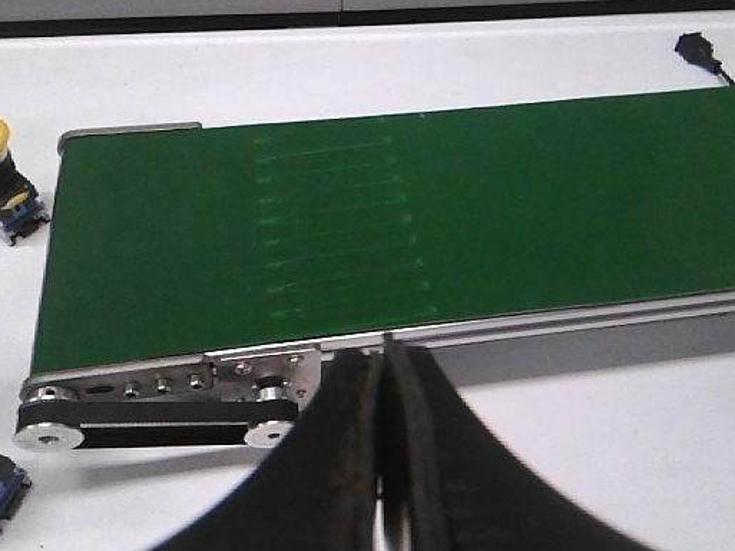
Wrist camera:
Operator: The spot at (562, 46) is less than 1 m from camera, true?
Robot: Yes.
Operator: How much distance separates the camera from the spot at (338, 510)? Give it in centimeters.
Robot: 7 cm.
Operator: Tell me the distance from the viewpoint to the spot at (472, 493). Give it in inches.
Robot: 3 in.
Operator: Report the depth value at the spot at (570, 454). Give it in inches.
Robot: 15 in.
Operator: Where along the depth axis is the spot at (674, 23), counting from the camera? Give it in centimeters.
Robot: 60 cm.
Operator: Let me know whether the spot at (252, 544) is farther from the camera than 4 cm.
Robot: Yes.
